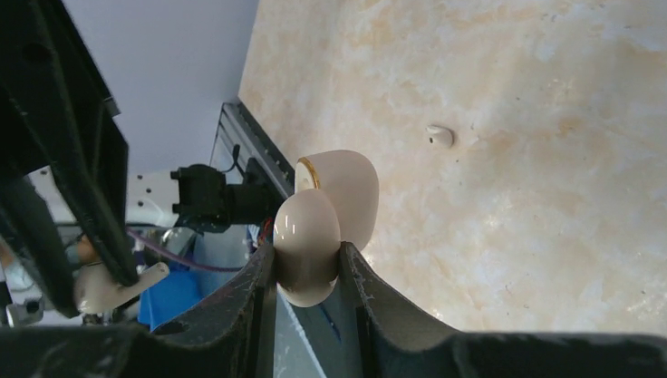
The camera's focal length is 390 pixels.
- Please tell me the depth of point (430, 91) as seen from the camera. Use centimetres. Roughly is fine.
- 35 cm
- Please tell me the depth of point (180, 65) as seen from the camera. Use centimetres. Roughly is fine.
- 74 cm
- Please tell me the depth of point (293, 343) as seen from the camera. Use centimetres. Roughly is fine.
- 53 cm
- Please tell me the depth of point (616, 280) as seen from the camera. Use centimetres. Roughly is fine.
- 23 cm
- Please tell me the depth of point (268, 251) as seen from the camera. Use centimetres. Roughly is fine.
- 13 cm
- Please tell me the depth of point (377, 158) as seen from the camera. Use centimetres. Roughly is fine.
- 41 cm
